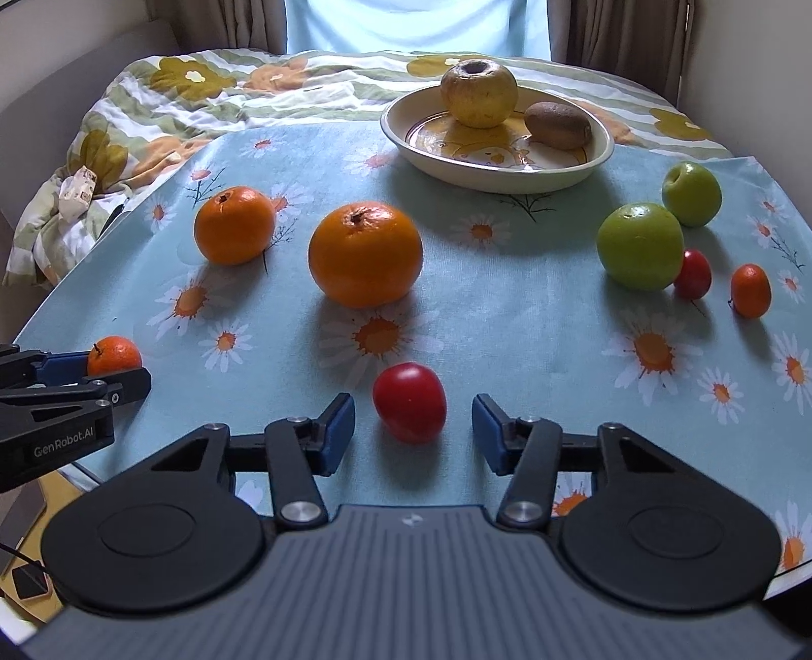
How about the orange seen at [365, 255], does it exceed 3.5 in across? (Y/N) N.
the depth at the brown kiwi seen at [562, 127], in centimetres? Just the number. 27.7
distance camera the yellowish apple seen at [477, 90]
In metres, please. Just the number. 0.280
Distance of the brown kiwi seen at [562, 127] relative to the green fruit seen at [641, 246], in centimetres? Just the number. 15.8
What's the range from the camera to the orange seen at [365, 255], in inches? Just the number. 7.0
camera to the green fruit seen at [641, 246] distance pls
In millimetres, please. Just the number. 178
